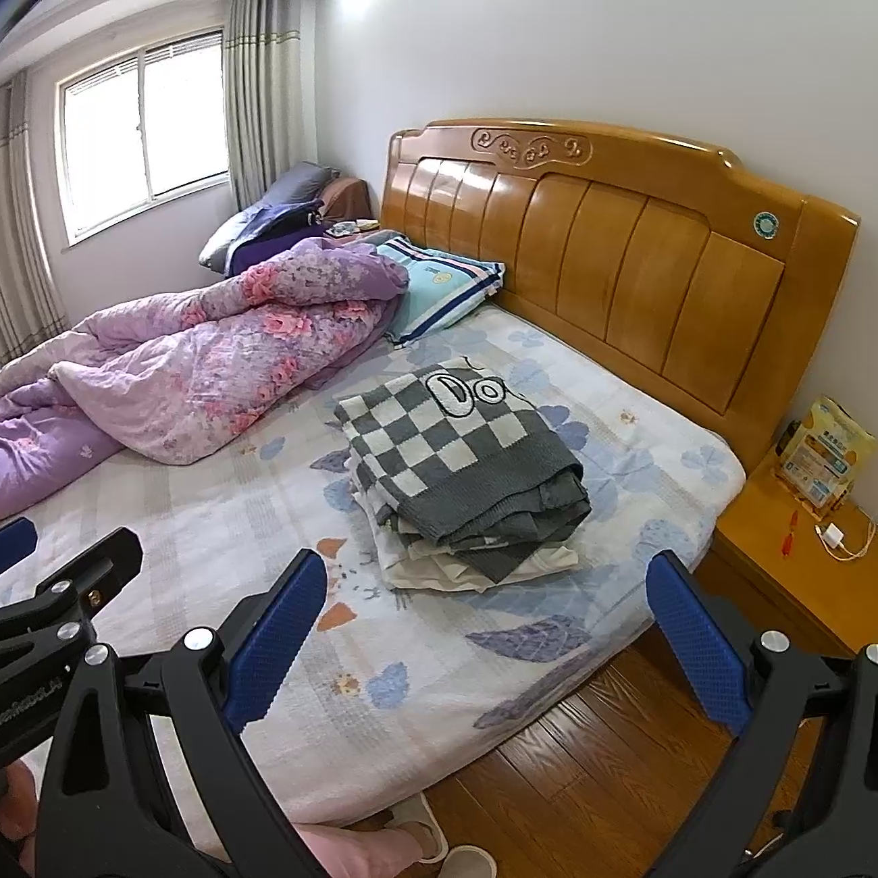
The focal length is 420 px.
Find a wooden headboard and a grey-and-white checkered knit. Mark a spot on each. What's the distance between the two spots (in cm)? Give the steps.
Wooden headboard: pixel (695, 275), depth ≈ 71.3 cm
Grey-and-white checkered knit: pixel (462, 461), depth ≈ 57.9 cm
Gap across the image ≈ 57.7 cm
Depth gap = 71.3 - 57.9 = 13.4 cm
Distance = √(gap across the image² + depth gap²) = √(57.7² + 13.4²) = 59.2 cm
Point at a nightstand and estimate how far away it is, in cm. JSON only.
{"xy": [819, 623], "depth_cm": 50.6}
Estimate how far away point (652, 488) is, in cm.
71.2
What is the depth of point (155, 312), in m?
0.949
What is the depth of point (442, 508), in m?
0.536
